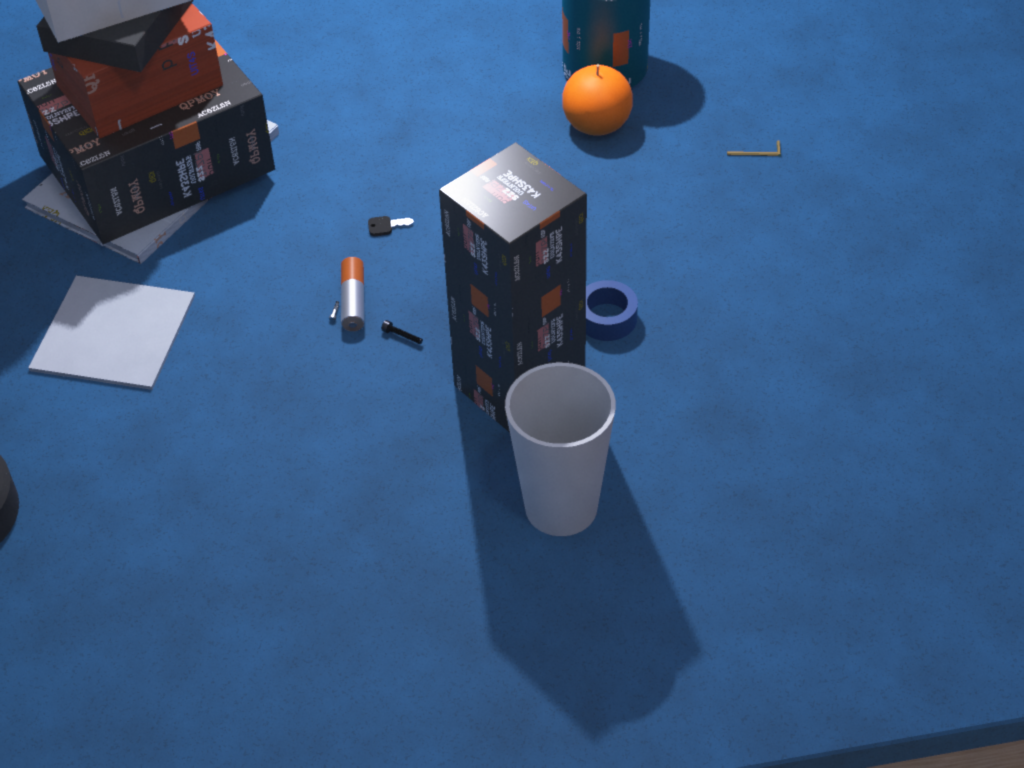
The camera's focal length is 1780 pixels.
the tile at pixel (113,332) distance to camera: 1.39 metres
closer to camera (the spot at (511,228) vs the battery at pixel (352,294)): The spot at (511,228)
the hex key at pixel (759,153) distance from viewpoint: 1.51 metres
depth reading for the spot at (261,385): 1.36 metres
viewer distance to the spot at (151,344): 1.38 metres
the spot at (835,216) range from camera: 1.46 metres
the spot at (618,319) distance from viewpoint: 1.37 metres
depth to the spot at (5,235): 1.47 metres
